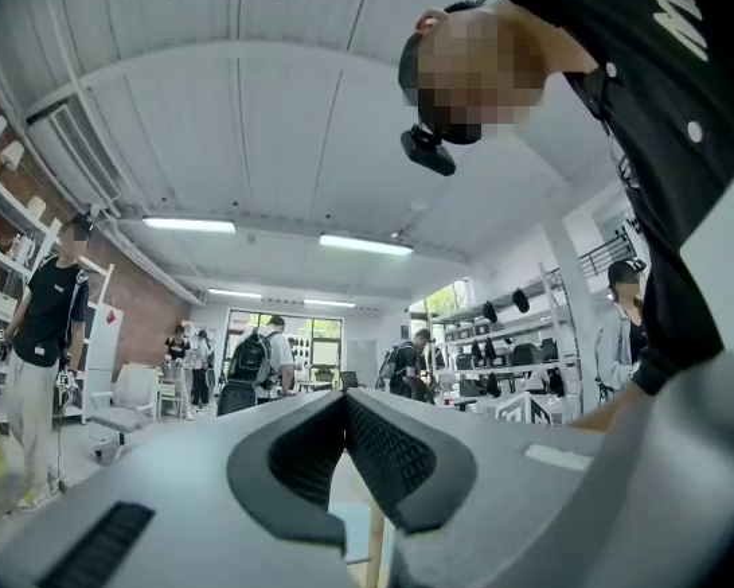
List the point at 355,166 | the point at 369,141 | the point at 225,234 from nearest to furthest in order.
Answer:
1. the point at 369,141
2. the point at 355,166
3. the point at 225,234

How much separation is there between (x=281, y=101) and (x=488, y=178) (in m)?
2.208

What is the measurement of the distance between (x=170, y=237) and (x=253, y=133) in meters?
2.757

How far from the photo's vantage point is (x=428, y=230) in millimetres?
2890

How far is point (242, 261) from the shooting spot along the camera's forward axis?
11.594 ft

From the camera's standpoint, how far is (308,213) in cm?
245.7

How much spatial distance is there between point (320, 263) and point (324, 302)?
159.3 centimetres

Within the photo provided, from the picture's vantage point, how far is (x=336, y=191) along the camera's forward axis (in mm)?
2144

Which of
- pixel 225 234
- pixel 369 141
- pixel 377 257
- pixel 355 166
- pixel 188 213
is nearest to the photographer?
pixel 369 141

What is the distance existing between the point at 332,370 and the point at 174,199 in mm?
5524

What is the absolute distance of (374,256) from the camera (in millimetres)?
3541

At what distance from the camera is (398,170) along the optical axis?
189.5cm

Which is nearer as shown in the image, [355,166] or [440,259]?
[355,166]

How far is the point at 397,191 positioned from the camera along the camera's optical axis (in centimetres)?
218.6

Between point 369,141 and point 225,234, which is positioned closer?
point 369,141

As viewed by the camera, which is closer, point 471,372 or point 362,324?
point 471,372

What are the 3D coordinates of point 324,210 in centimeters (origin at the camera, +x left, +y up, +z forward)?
(53.1, 107.1, 243.1)

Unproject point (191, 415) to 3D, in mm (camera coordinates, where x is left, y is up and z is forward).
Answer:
(3192, -2327, 2661)

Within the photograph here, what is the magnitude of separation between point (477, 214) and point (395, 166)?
1.404 m

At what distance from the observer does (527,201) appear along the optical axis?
219.6 centimetres

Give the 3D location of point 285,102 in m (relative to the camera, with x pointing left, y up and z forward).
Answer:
(0.616, 1.538, 1.161)

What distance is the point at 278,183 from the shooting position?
77.02 inches

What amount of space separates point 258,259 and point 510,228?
4339 mm
